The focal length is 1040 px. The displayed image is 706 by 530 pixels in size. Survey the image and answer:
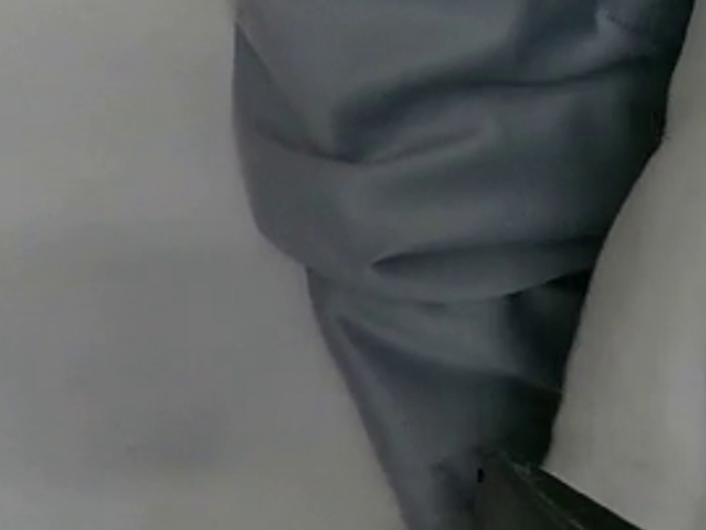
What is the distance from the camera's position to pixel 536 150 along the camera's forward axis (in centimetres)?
35.7

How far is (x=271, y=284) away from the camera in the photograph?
1.218ft

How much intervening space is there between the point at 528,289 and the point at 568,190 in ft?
0.128

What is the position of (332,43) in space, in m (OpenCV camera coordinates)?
(-0.008, -0.069, 0.335)

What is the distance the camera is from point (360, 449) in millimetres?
393

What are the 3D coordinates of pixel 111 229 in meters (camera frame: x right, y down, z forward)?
(-0.082, -0.012, 0.344)

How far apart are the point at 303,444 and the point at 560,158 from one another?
0.447 ft

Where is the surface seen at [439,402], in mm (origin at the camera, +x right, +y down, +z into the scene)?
(31, 52, 389)

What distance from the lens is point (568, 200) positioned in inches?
14.37

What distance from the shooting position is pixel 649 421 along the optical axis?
0.315 meters

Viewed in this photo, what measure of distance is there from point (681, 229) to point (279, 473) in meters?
0.162

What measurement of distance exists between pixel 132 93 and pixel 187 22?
3.0cm

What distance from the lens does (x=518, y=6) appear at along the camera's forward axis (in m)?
0.345

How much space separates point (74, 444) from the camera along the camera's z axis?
1.131ft

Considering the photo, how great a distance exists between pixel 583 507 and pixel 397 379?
26.4 centimetres

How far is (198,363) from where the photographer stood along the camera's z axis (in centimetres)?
36.2

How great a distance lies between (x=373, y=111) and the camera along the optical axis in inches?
13.31

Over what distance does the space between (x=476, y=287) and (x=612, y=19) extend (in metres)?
0.100
